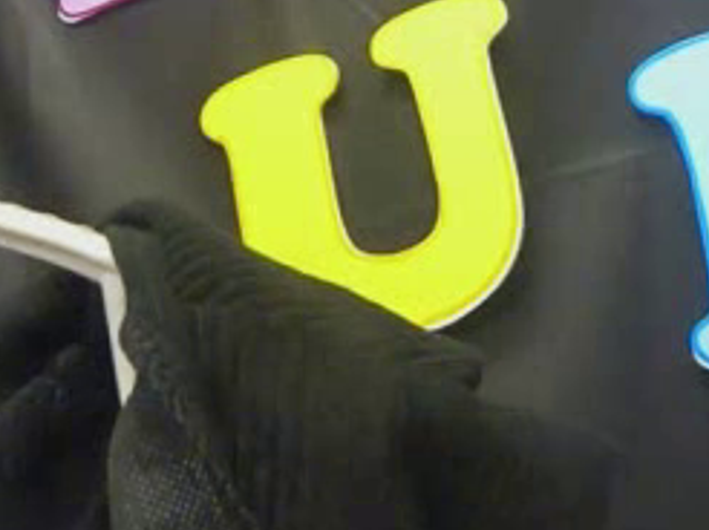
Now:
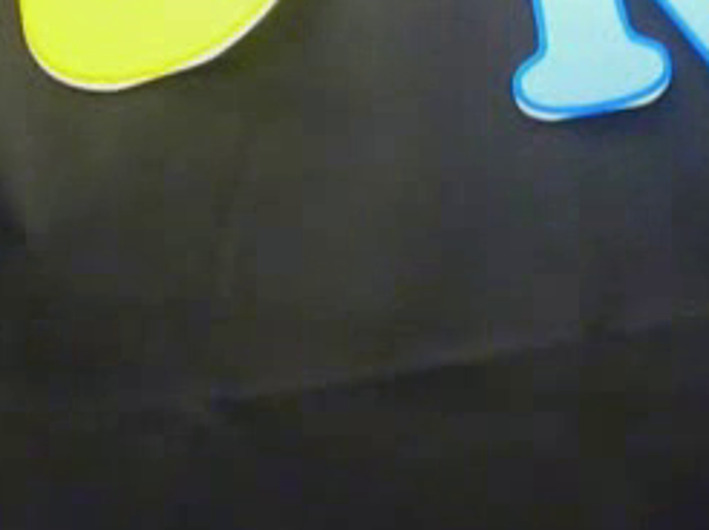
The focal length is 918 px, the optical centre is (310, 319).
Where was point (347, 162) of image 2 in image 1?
[541, 413]
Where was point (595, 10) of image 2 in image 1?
out of view
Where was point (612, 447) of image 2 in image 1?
out of view
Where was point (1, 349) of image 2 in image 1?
out of view
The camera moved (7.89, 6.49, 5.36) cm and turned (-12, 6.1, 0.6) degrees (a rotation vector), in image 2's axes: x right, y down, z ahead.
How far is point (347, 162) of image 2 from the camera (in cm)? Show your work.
Same point in image 1: (541, 413)
Lens distortion: too large to triangulate
Depth ≈ 67.6 cm
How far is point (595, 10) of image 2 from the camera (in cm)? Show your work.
Same point in image 1: out of view, so can't triangulate
Depth ≈ 59.7 cm
